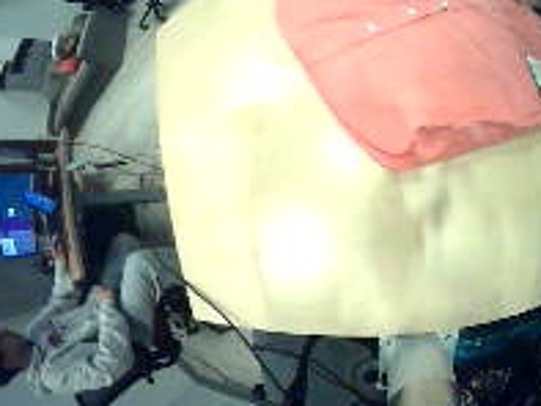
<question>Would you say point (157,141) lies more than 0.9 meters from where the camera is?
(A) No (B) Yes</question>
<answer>B</answer>
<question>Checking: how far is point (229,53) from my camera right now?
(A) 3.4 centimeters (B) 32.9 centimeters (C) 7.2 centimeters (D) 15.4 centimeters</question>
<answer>B</answer>
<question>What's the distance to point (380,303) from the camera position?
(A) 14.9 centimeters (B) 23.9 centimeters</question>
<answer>B</answer>
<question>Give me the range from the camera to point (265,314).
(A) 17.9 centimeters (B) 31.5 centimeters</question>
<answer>B</answer>
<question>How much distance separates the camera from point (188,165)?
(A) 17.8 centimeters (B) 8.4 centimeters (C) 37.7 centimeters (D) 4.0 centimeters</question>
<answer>C</answer>
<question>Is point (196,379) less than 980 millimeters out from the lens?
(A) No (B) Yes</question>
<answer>A</answer>
